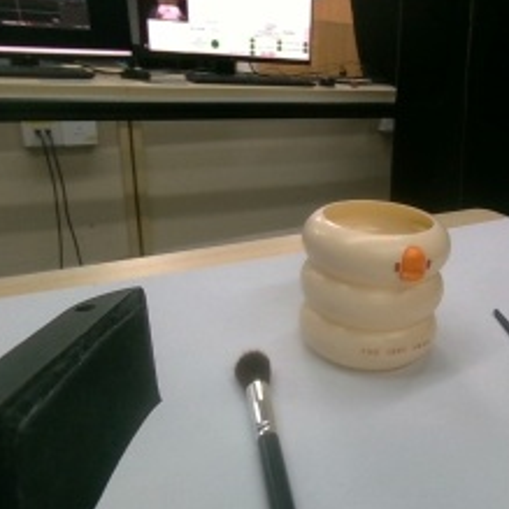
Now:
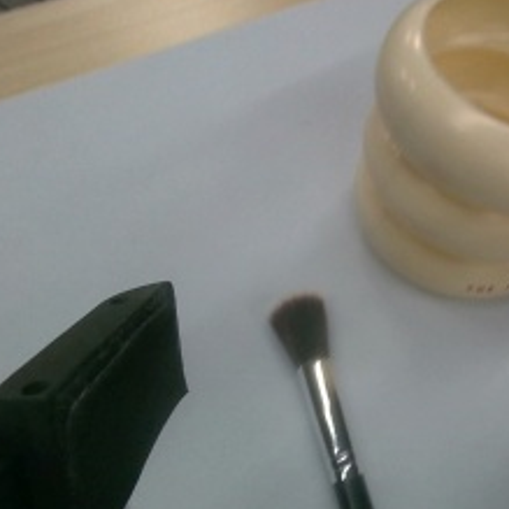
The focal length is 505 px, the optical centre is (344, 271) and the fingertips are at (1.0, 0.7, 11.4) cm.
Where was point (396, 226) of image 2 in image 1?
[322, 318]
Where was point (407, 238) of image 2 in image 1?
[326, 322]
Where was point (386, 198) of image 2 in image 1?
[315, 301]
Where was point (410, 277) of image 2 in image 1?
[331, 355]
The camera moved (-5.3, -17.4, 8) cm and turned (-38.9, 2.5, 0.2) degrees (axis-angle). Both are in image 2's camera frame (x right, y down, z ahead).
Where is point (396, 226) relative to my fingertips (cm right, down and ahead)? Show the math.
Same point in image 1: (322, 318)
Lens distortion: small
With the camera's turn undone = (322, 318) rotated by (38.9, -2.5, -0.2) degrees = (292, -65)
Parallax in y = -65 − 226 = -291 px
Pixels from centre = -65 − 271 = -336 px
Depth = (focal length × move down − pixels from centre × move ahead) ÷ parallax = (505 × (-17.4) − (-336) × 8) ÷ (-291) = (-8787 − (-2688)) ÷ (-291) = -6099 ÷ (-291) = 21.0 cm
Right of the camera = (x − centre x) × depth ÷ focal length = (396 − 344) × 21.0 ÷ 505 = 2.2 cm
Down from the camera = (y − centre y) × depth ÷ focal length = (226 − 271) × 21.0 ÷ 505 = -1.9 cm
Offset = (right, down, depth) − fingertips = (2.2, -1.9, 21.0) − (1.0, 0.7, 11.4) = (1.2, -2.6, 9.6) cm
Between the fingers? no
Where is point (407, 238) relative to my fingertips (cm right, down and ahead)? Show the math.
Same point in image 1: (326, 322)
Lens distortion: small
With the camera's turn undone = (326, 322) rotated by (38.9, -2.5, -0.2) degrees = (297, -59)
Parallax in y = -59 − 238 = -297 px
Pixels from centre = -59 − 271 = -330 px
Depth = (focal length × move down − pixels from centre × move ahead) ÷ parallax = (505 × (-17.4) − (-330) × 8) ÷ (-297) = (-8787 − (-2640)) ÷ (-297) = -6147 ÷ (-297) = 20.7 cm
Right of the camera = (x − centre x) × depth ÷ focal length = (407 − 344) × 20.7 ÷ 505 = 2.6 cm
Down from the camera = (y − centre y) × depth ÷ focal length = (238 − 271) × 20.7 ÷ 505 = -1.4 cm
Offset = (right, down, depth) − fingertips = (2.6, -1.4, 20.7) − (1.0, 0.7, 11.4) = (1.6, -2.1, 9.3) cm
Between the fingers? no
